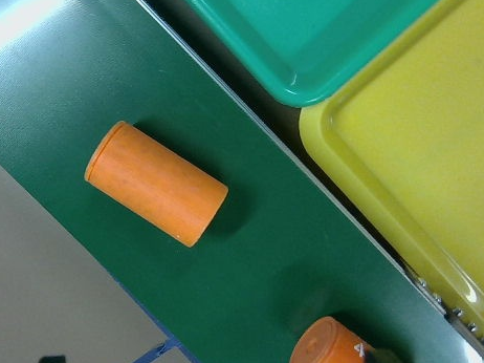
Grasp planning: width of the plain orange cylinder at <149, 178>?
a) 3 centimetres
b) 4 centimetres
b
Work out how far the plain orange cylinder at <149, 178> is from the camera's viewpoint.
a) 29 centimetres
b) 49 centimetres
a
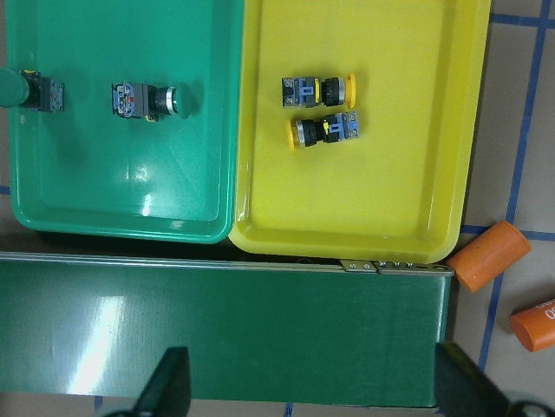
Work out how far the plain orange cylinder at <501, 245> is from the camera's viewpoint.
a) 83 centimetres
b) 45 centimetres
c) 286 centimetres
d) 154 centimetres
b
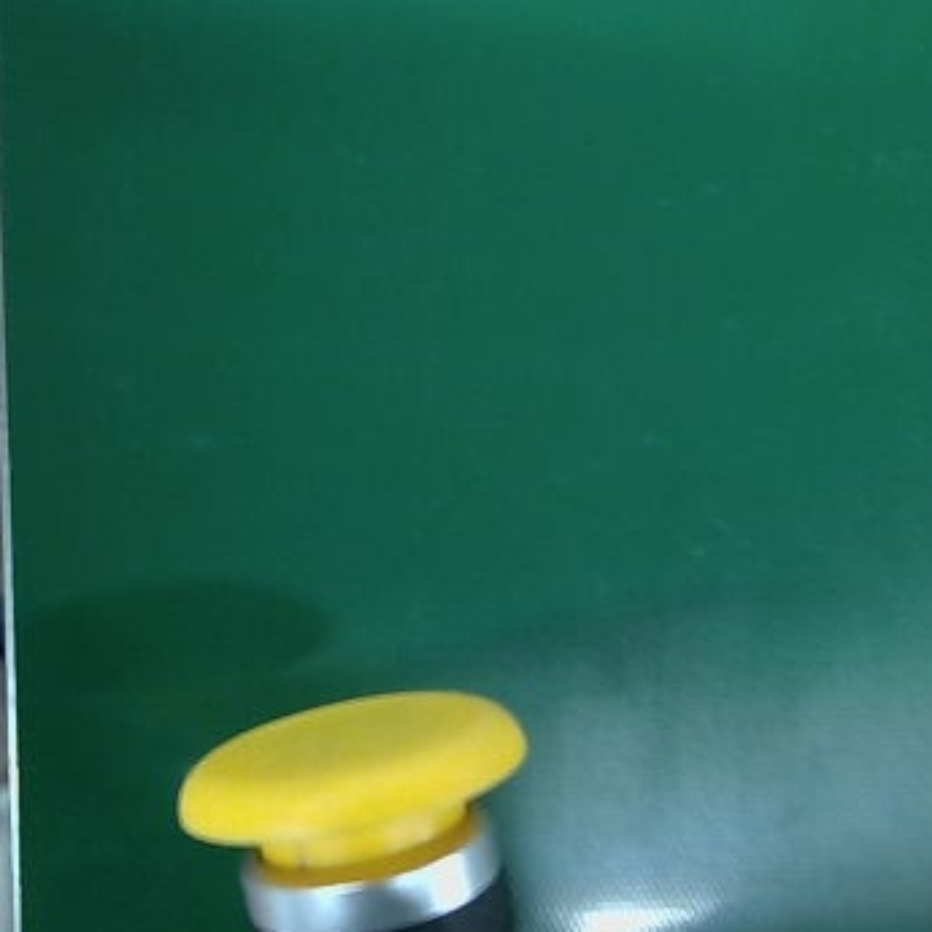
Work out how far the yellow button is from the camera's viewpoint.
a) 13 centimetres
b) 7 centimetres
a
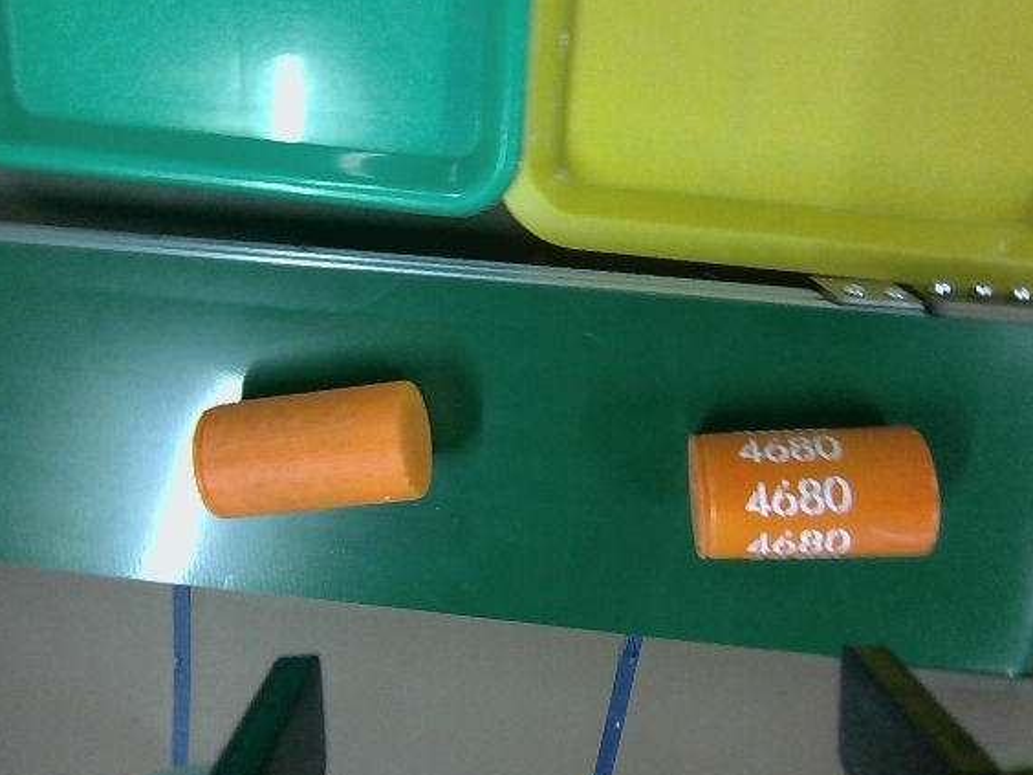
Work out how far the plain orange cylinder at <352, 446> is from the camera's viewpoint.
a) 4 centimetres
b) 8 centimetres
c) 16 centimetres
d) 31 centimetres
d
